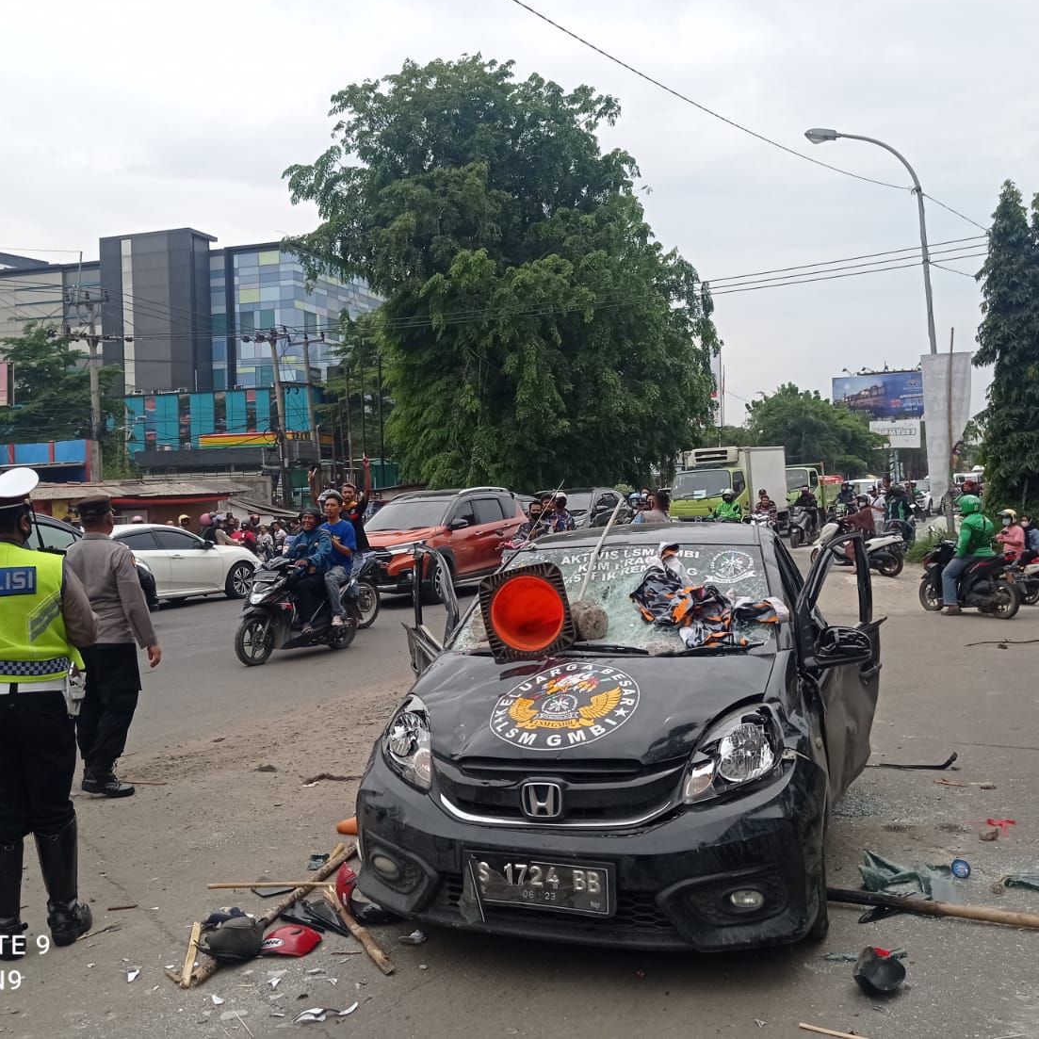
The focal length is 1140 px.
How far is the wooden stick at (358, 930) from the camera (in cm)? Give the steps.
Edge pixels: (324, 887), (391, 974)
Physical size ≈ 40.6 cm
Size in the image = sqrt((391 - 324)^2 + (974 - 887)^2) = 110 px
Distance from the camera = focal length * physical size / size in the image = 1140 * 40.6 / 110 = 420.8 cm
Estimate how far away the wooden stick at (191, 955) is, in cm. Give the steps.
Edge pixels: (198, 922), (183, 988)
Physical size ≈ 24.6 cm
Size in the image = sqrt((198 - 183)^2 + (988 - 922)^2) = 68 px
Distance from the camera = focal length * physical size / size in the image = 1140 * 24.6 / 68 = 412.4 cm
